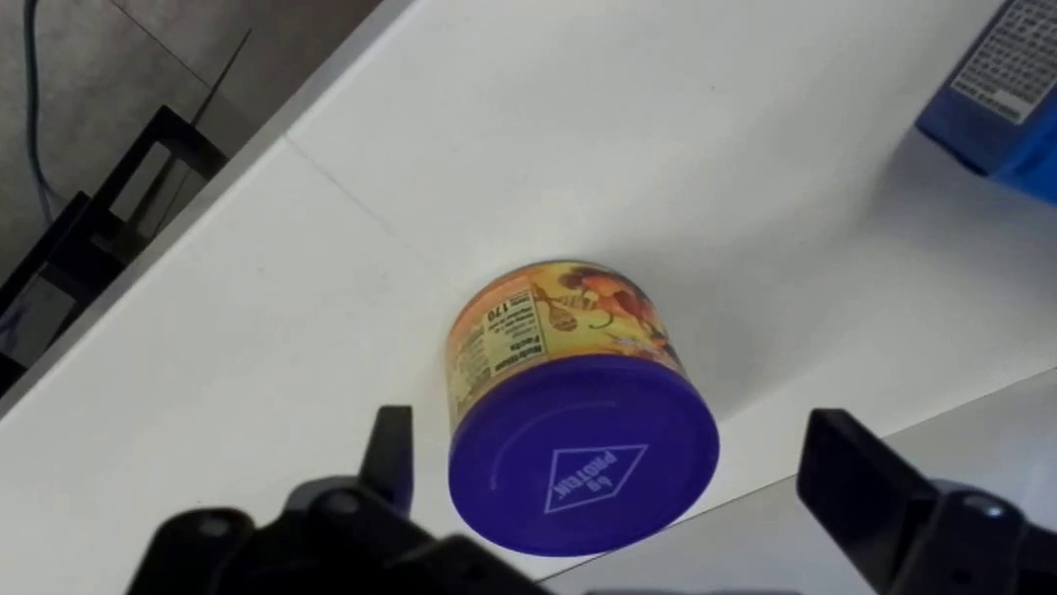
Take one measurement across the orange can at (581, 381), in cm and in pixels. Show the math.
Physical span ~ 10.4 cm
Edge pixels: (578, 260), (586, 554)
Apparent span = sqrt((586 - 578)**2 + (554 - 260)**2) = 294 px
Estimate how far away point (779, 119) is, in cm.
22.8
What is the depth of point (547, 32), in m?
0.206
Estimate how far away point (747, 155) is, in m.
0.235
